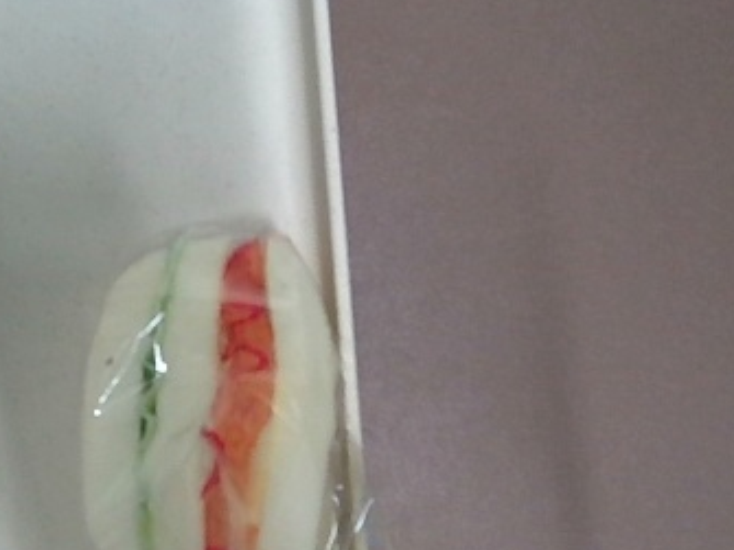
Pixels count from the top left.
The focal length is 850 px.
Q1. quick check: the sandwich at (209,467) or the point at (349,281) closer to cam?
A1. the sandwich at (209,467)

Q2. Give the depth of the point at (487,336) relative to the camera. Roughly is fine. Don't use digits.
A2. two hundred twelve millimetres

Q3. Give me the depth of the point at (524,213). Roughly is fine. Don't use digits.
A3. two hundred thirteen millimetres

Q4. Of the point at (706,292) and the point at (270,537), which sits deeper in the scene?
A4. the point at (706,292)

